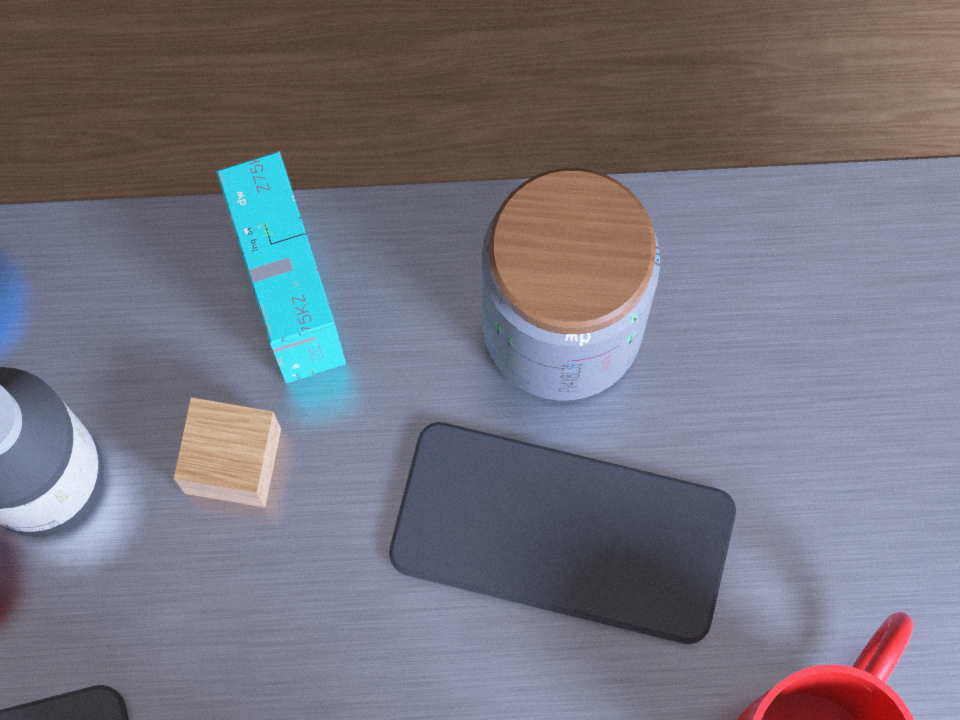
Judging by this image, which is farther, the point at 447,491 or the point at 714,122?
the point at 714,122

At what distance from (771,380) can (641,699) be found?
0.516ft

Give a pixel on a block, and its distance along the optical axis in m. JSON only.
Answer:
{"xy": [227, 452], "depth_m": 0.955}

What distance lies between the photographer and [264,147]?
1697mm

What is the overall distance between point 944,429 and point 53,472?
39.8 centimetres

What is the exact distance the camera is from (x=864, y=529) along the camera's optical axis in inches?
38.69

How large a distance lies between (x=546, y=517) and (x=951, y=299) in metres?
0.214

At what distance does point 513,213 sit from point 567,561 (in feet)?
0.569

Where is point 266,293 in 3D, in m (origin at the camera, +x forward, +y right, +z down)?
(0.933, -0.091, -0.028)

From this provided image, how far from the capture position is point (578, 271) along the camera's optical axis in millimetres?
881

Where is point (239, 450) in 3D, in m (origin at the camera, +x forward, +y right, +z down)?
(0.955, -0.105, 0.040)

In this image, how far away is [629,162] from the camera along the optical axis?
1.692 meters

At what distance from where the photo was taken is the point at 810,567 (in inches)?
38.53

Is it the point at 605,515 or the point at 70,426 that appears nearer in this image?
the point at 70,426

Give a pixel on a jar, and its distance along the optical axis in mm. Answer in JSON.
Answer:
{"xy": [568, 283], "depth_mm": 880}

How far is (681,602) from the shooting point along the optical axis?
96.7 cm

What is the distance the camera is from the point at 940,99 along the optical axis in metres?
1.703

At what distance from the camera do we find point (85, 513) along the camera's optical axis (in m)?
0.984

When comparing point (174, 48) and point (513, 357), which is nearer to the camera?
point (513, 357)
